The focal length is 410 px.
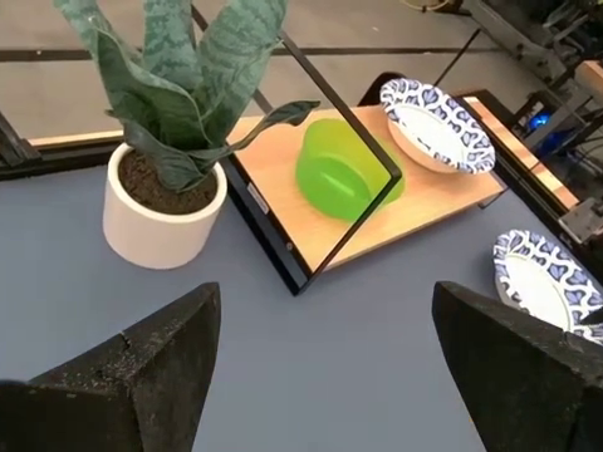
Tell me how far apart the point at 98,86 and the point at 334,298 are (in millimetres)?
1732

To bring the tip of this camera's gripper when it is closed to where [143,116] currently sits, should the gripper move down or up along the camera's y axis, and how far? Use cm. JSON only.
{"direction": "up", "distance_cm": 9.2}

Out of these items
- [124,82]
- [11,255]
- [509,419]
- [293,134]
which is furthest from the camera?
[293,134]

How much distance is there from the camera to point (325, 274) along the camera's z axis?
1.473 feet

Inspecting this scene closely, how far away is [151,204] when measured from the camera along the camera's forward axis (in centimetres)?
31.9

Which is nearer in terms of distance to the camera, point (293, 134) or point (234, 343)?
point (234, 343)

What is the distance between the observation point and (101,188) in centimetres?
38.7

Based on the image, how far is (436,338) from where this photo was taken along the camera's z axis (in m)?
0.461

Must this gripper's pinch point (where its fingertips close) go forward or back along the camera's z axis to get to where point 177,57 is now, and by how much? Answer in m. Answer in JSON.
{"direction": "forward", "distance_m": 0.156}

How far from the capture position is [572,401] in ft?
0.202

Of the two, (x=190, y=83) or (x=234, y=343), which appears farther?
(x=234, y=343)

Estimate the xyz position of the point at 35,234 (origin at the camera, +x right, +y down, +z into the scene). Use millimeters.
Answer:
(-223, 7, 333)

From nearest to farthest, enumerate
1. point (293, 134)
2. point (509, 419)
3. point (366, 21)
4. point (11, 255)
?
point (509, 419) → point (11, 255) → point (293, 134) → point (366, 21)

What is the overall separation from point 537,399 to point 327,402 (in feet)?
1.037

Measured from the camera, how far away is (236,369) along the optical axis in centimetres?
34.1

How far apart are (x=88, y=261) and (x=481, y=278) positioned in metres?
0.487

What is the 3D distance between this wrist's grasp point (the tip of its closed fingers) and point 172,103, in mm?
165

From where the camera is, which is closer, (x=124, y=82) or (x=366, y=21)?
(x=124, y=82)

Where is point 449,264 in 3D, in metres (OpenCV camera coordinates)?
(0.199, 0.052, 0.555)

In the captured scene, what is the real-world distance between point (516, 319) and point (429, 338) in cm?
40.3

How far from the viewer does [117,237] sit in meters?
0.341

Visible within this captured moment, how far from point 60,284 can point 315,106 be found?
0.830 ft

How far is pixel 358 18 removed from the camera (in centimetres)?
381.6

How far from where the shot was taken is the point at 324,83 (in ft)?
1.019

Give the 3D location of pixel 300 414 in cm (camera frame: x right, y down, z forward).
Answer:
(-0.1, 16.0, 34.1)

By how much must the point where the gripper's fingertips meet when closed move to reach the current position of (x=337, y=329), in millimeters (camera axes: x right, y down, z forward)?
(28, 84, 301)

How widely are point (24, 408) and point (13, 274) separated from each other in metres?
0.335
